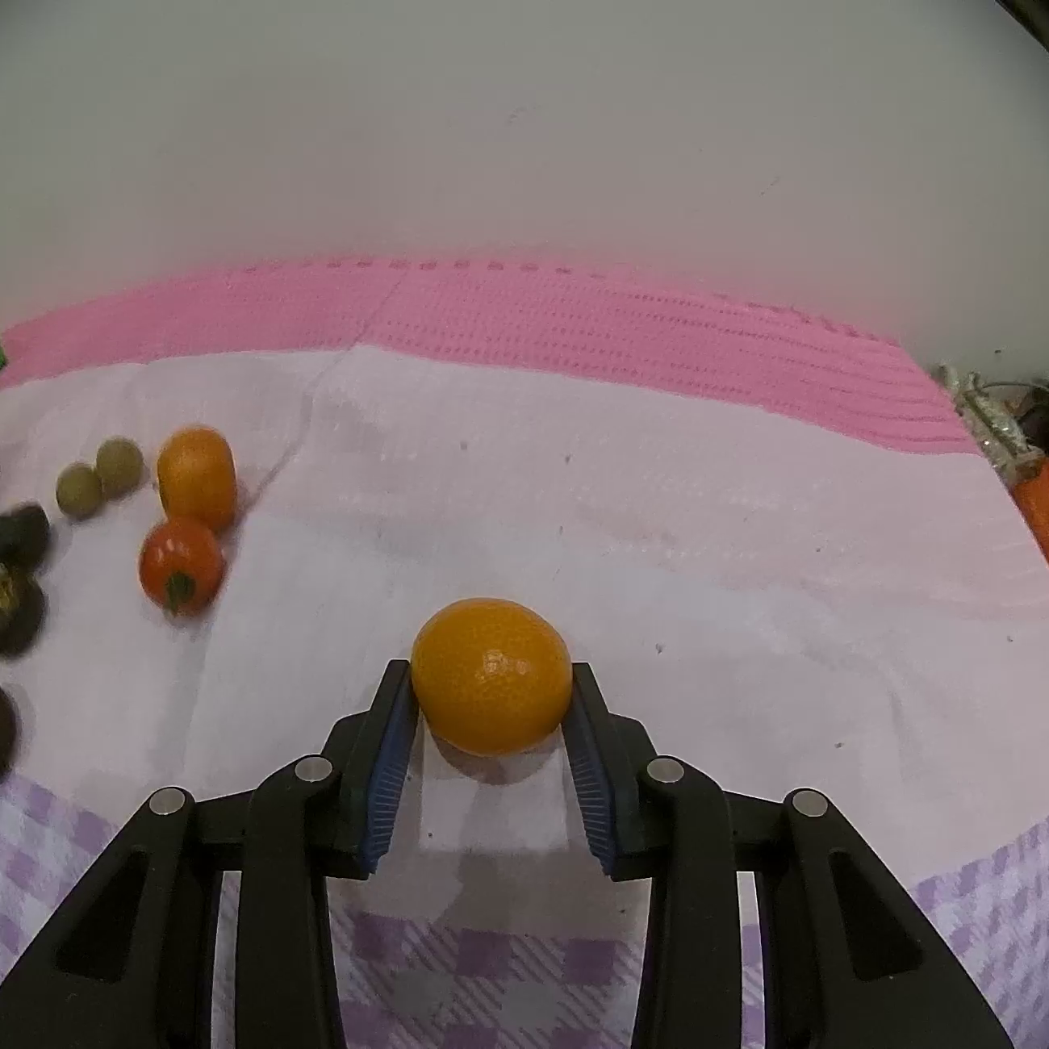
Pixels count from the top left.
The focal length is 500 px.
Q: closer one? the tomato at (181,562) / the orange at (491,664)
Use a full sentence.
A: Weighing the tomato at (181,562) against the orange at (491,664) for camera distance, the nearer is the orange.
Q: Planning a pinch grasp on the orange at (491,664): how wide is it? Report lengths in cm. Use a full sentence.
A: The physical width of the orange at (491,664) comes out to 3.6 cm.
